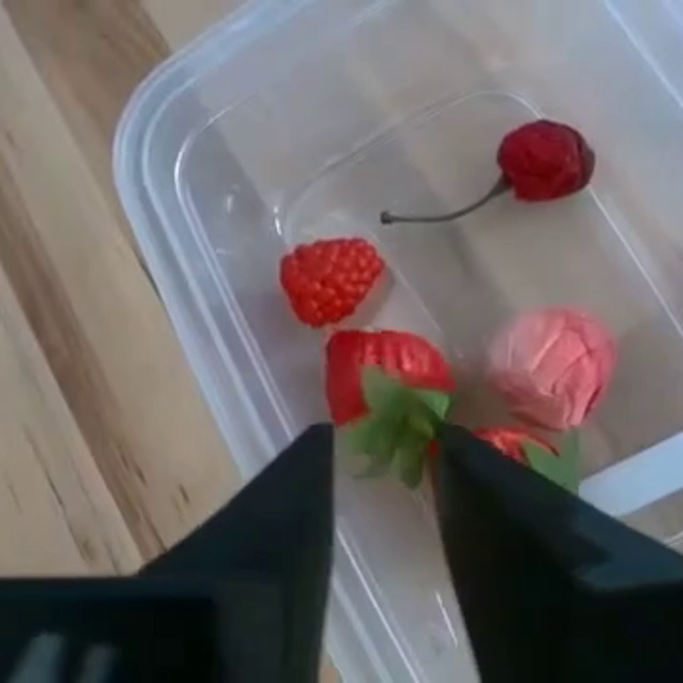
Am I supposed to move up or down in my camera frame to point at the dark-red cherry?
Answer:
up
How far is the strawberry in front of your fingers, counting only the direction they point, in millimeters? Leave out the unit.
Answer:
22
Tell me how to nudge the arm so it's aiming right at the pale pink berry. (Unit: millimeters) Leave out the unit. Positive means right and up.
Answer:
(+41, +0)
How far off is the tupperware from the hand's fingertips, in millimeters? Leave out the unit.
Answer:
88
Find the gripper-frame vertical offset from the pointing axis to the raspberry. (Unit: millimeters) Leave out the unit. Count up as positive.
Answer:
+14
Suppose you drive the end effector forward by 20 millimetres. Would you still come up short of the pale pink berry? Reply YES or NO.
Answer:
YES
Looking at the image, is the raspberry situated on the gripper's left or right?
Answer:
left
